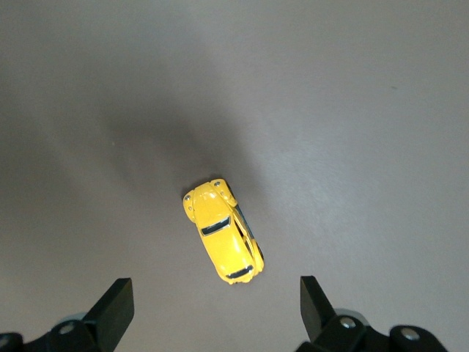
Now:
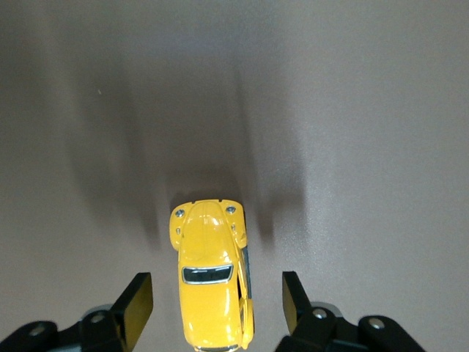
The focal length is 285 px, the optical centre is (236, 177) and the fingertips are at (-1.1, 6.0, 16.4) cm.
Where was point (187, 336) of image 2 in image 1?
[218, 269]
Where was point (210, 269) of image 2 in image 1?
[217, 223]
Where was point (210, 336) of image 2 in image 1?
[232, 262]
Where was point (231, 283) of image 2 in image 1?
[232, 226]
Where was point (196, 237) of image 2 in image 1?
[202, 208]
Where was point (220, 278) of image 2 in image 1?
[224, 225]
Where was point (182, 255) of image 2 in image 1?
[198, 221]
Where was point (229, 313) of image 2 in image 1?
[237, 244]
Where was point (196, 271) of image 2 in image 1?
[209, 227]
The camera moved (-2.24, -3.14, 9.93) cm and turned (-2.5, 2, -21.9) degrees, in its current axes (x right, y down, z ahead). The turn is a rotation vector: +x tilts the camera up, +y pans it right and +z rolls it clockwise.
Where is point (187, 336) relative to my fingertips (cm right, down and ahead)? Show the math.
Match in image 1: (218, 269)
Lens distortion: small
Corrected for the turn = (218, 269) rotated by (2.5, -2, 21.9) degrees = (178, 241)
Parallax in y = 241 - 336 = -95 px
Pixels from centre = 241 - 177 = 64 px
Depth = (focal length × move down - pixels from centre × move ahead) / parallax = (285 × (-3.14) - 64 × 9.93) / (-95) = (-894.9 - 635.52) / (-95) = -1530.42 / (-95) = 16.1 cm
Right of the camera = (x - centre x) × depth / focal length = (187 - 236) × 16.1 / 285 = -2.8 cm
Down from the camera = (y - centre y) × depth / focal length = (336 - 177) × 16.1 / 285 = 9.0 cm
Offset = (right, down, depth) - fingertips = (-2.8, 9.0, 16.1) - (-1.1, 6.0, 16.4) = (-1.7, 3.0, -0.3) cm
Between the fingers? no
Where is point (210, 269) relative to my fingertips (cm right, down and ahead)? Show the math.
Match in image 1: (217, 223)
Lens distortion: small
Corrected for the turn = (217, 223) rotated by (2.5, -2, 21.9) degrees = (194, 199)
Parallax in y = 199 - 269 = -70 px
Pixels from centre = 199 - 177 = 22 px
Depth = (focal length × move down - pixels from centre × move ahead) / parallax = (285 × (-3.14) - 22 × 9.93) / (-70) = (-894.9 - 218.46) / (-70) = -1113.36 / (-70) = 15.9 cm
Right of the camera = (x - centre x) × depth / focal length = (210 - 236) × 15.9 / 285 = -1.5 cm
Down from the camera = (y - centre y) × depth / focal length = (269 - 177) × 15.9 / 285 = 5.1 cm
Offset = (right, down, depth) - fingertips = (-1.5, 5.1, 15.9) - (-1.1, 6.0, 16.4) = (-0.4, -0.9, -0.5) cm
Between the fingers? yes
